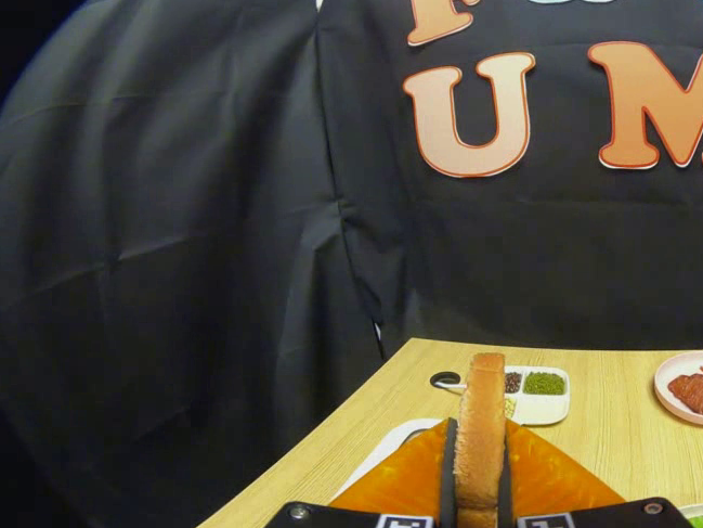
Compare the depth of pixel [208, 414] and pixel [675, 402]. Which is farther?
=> pixel [208, 414]
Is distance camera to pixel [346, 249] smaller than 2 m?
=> Yes
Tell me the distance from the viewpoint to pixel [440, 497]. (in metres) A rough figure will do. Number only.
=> 0.08
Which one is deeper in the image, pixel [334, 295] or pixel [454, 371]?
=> pixel [334, 295]
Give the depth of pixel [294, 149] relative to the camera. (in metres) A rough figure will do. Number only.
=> 0.91
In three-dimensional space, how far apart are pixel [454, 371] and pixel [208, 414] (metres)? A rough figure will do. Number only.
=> 0.59
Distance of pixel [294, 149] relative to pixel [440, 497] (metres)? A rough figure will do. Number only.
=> 0.95
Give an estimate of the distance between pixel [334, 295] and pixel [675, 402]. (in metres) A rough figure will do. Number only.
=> 0.85
